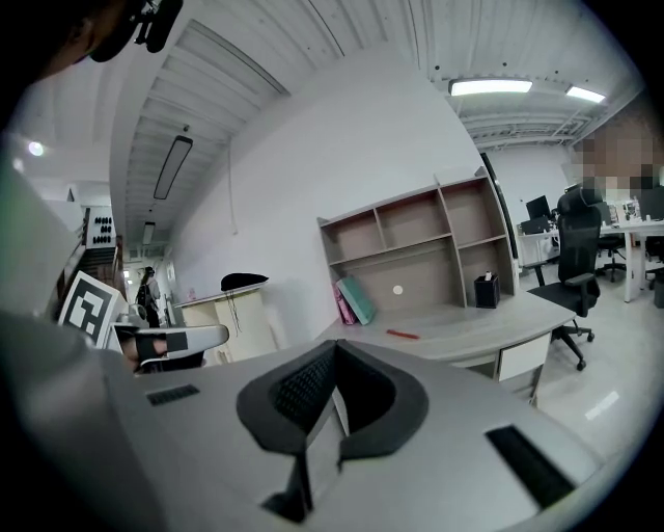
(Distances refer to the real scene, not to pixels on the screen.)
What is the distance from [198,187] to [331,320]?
2718 mm

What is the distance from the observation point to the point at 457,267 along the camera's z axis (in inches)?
23.66

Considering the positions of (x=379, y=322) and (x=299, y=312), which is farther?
(x=299, y=312)

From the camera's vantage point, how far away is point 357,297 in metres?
0.786

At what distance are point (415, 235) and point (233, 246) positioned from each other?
1564mm

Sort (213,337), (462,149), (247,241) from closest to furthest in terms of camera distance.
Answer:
(213,337)
(462,149)
(247,241)

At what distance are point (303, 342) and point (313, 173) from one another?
1233mm

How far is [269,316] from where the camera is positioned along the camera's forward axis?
1250 millimetres

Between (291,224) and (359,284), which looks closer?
(359,284)

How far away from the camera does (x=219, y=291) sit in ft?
5.258

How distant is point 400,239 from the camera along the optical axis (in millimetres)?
787

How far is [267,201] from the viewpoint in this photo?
1.163 m

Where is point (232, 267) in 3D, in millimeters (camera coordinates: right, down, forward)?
(-1042, 37, 1424)

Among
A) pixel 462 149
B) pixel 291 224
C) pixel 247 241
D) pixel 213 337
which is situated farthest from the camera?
pixel 247 241

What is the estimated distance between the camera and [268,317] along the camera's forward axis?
1257 mm

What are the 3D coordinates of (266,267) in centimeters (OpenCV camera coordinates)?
(-56.4, 3.0, 121.0)

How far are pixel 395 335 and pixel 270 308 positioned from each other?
103.8cm

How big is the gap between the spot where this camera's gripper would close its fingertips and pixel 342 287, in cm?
65.8

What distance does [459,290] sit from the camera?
0.625 meters

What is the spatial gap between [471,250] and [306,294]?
101.9 cm

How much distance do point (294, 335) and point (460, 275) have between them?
1159mm

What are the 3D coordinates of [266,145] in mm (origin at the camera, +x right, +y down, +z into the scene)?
(-629, -1069, 1153)

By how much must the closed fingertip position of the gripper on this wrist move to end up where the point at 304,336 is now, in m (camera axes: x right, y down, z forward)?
(-0.226, 0.492, 0.999)

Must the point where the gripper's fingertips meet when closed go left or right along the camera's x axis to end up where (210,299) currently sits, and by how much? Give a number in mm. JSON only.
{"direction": "left", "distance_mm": 655}

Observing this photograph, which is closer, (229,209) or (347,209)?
(347,209)

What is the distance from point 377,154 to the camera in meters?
0.791

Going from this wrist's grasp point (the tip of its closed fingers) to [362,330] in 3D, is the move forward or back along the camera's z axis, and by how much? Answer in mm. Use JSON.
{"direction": "forward", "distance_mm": 568}
